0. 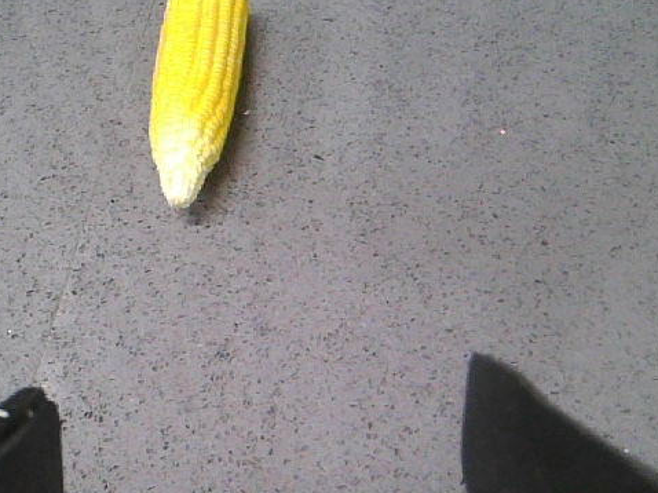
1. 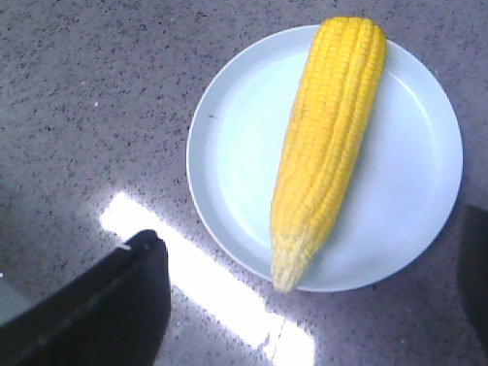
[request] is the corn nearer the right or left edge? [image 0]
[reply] left
